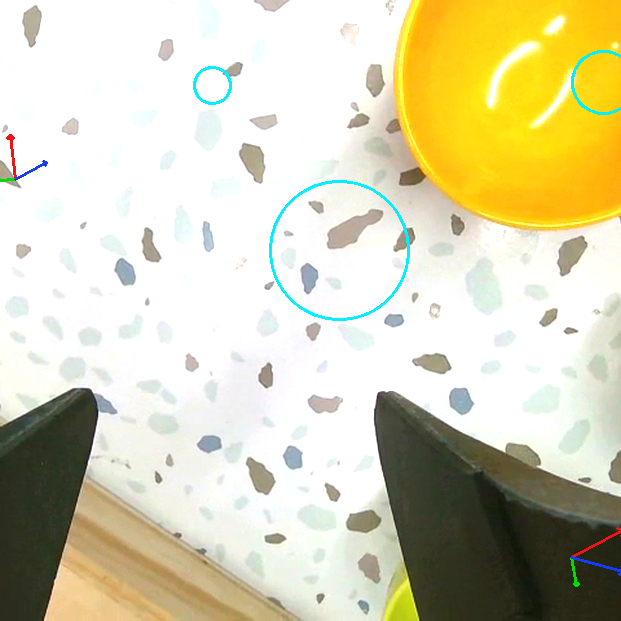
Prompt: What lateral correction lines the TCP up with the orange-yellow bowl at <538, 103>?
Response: right 12.4 cm

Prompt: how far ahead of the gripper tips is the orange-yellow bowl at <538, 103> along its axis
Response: 12.2 cm

